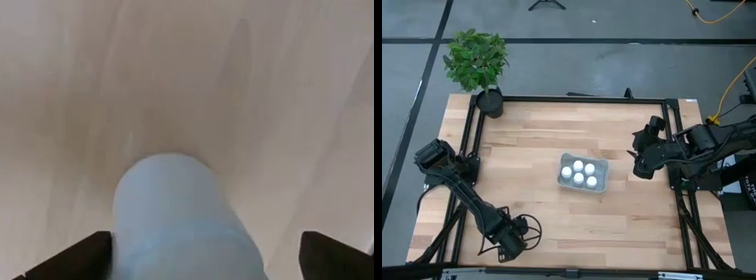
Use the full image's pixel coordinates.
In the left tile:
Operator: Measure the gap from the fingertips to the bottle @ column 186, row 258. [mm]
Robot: My estimate: 31 millimetres.
